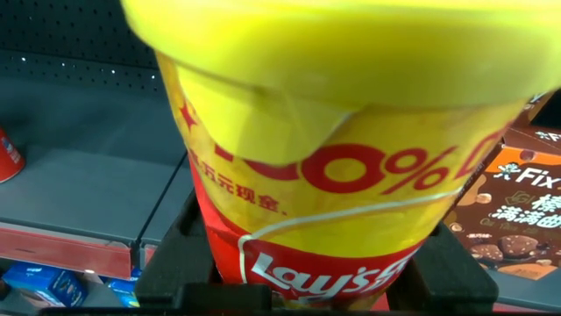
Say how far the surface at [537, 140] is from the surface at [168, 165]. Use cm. 37.7 centimeters
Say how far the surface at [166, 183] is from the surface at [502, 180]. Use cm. 34.2 centimeters
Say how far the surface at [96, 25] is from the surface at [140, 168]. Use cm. 24.0 centimeters
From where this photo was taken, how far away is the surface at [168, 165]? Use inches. 14.9 inches
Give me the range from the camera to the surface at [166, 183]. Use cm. 35.5 centimeters
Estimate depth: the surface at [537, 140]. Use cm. 20.7 centimeters
